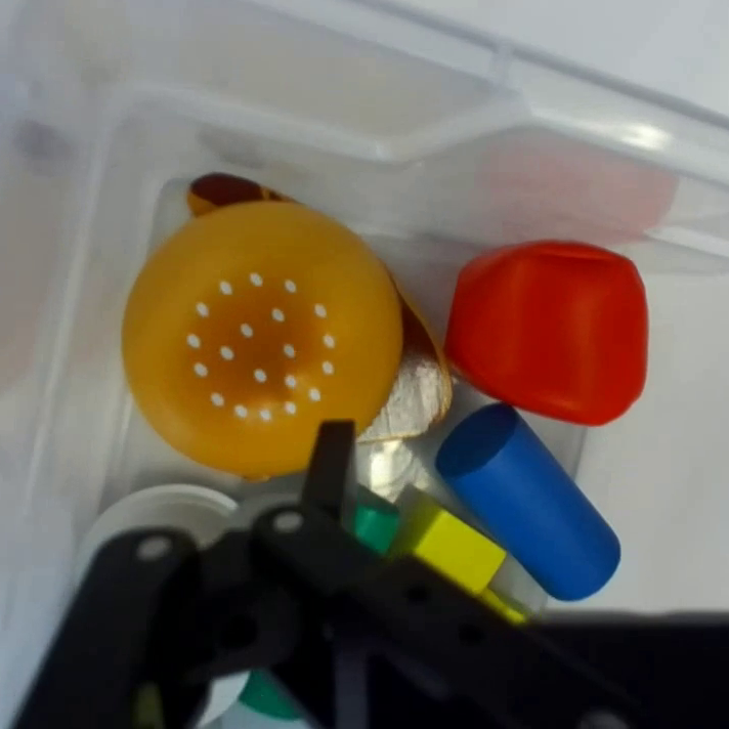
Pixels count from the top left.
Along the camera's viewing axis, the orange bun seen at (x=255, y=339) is 17.8 cm out.
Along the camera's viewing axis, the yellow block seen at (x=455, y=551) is 22.3 cm out.
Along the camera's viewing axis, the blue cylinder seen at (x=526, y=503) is 21.8 cm out.
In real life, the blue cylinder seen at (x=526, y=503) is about 6.7 cm long.
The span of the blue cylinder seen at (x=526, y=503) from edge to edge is 2.9 cm.
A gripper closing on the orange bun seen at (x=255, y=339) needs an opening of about 6.8 cm.
